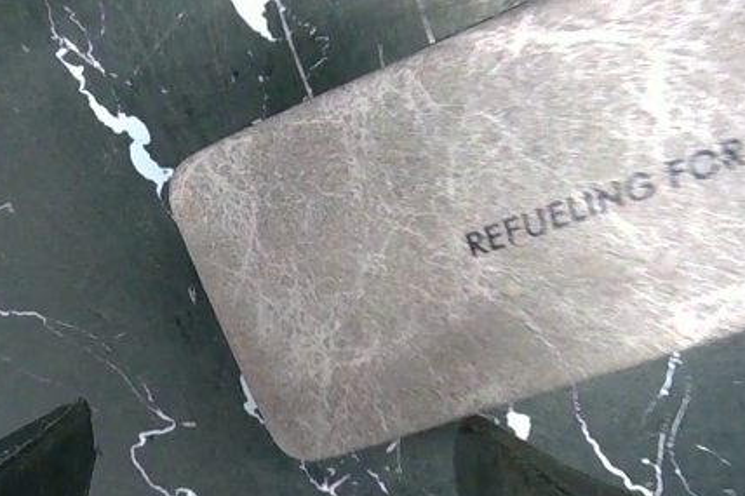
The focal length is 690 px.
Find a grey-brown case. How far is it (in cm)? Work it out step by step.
Location: (585, 188)
Edges: (492, 19), (604, 371)
Size in pixels = sqrt((604 - 492)**2 + (371 - 19)**2) = 369 px
Physical size ~ 6.4 cm
Distance = focal length * physical size / size in pixels = 690 * 6.4 / 369 = 12.0 cm
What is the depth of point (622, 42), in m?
0.106
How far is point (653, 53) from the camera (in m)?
0.106
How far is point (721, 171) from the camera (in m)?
0.111
